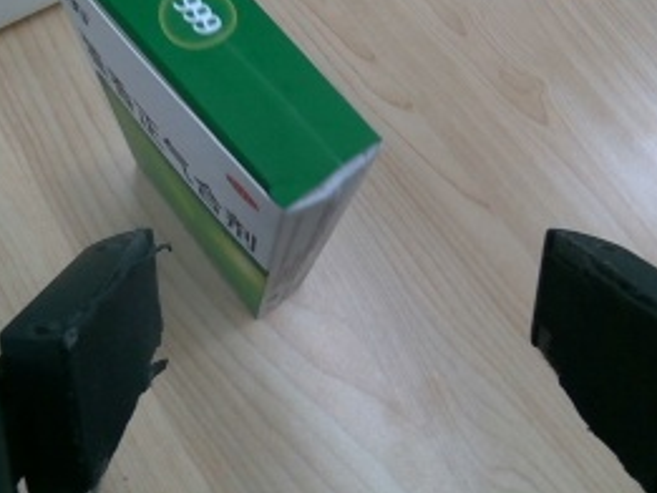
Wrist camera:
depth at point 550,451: 0.248m
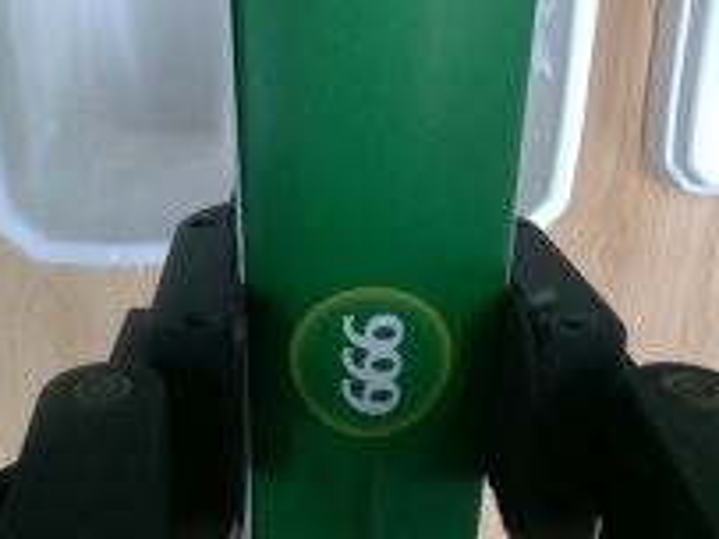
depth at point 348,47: 0.075m
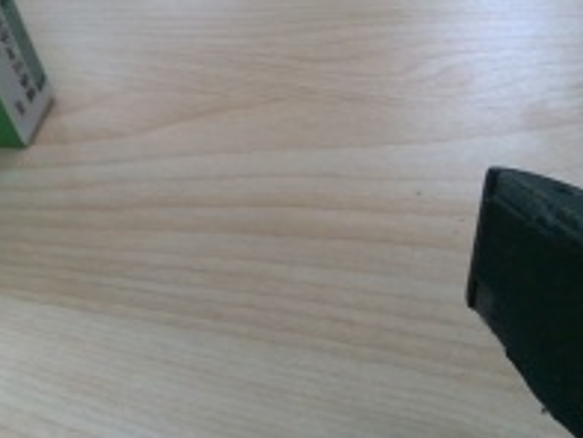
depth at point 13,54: 0.183m
